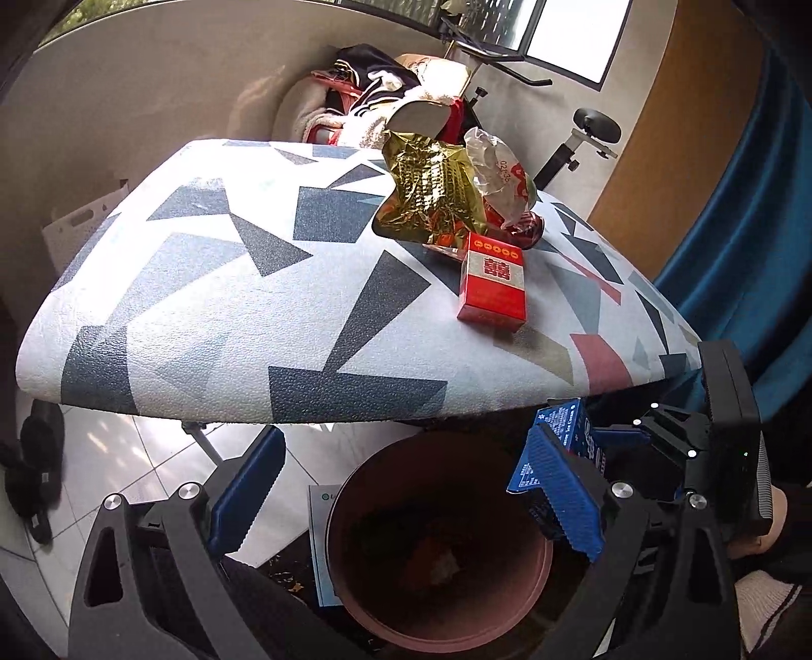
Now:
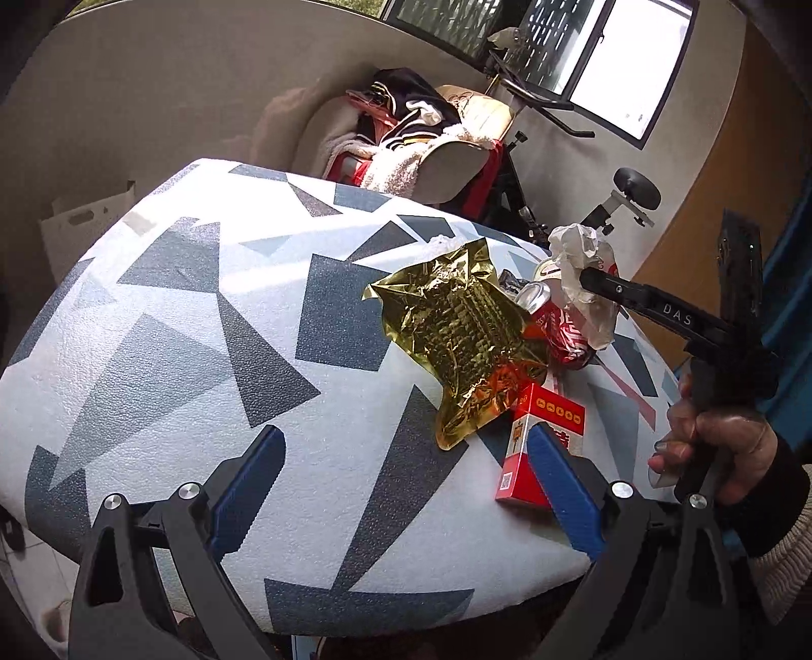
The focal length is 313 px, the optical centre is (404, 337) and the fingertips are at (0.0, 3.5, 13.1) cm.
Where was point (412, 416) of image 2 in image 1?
[383, 266]
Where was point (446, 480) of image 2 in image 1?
[413, 301]
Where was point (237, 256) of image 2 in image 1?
[240, 192]
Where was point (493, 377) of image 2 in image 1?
[450, 231]
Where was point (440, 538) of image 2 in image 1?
[412, 339]
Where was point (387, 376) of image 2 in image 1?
[363, 245]
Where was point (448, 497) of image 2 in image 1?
[416, 313]
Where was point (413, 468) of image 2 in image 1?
[385, 294]
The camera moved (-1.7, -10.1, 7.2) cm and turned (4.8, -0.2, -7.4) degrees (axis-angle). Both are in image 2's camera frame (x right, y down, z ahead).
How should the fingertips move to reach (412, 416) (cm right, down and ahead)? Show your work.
In image 1: (383, 266)
Lens distortion: small
Without the rotation = (383, 266) rotated by (-4.8, 0.2, 7.4) degrees = (392, 291)
Disparity in y = 291 - 416 = -125 px
Pixels from centre = 291 - 337 = -46 px
Depth = (focal length × move down - pixels from centre × move ahead) / disparity = (313 × (-10.1) - (-46) × 7.2) / (-125) = (-3161.3 - (-331.2)) / (-125) = -2830.1 / (-125) = 22.6 cm
Right of the camera = (x - centre x) × depth / focal length = (412 - 404) × 22.6 / 313 = 0.6 cm
Down from the camera = (y - centre y) × depth / focal length = (416 - 337) × 22.6 / 313 = 5.7 cm
From the fingertips = (right, down, depth) - fingertips = (0.6, 5.7, 22.6) - (0.0, 3.5, 13.1) = (0.6, 2.2, 9.5) cm
Between the fingers? no
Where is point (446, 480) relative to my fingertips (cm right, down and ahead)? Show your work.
In image 1: (413, 301)
Lens distortion: too large to triangulate
Depth ≈ 19.1 cm
Right of the camera ≈ 2.8 cm
Down from the camera ≈ 9.4 cm
From the fingertips = (right, down, depth) - fingertips = (2.8, 9.4, 19.1) - (0.0, 3.5, 13.1) = (2.8, 5.9, 6.0) cm
Between the fingers? no
